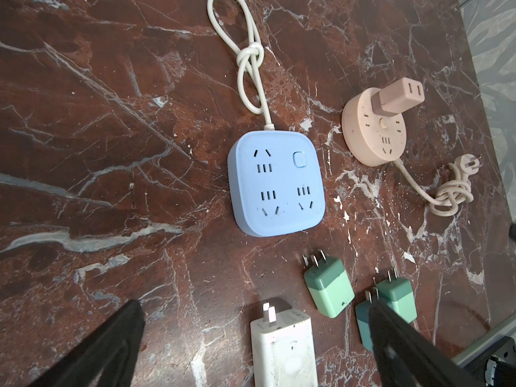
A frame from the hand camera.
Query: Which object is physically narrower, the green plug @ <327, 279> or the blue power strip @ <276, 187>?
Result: green plug
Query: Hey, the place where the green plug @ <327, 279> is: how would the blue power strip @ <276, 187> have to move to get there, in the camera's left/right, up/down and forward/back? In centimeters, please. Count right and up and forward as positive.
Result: (5.4, -9.0, 1.2)
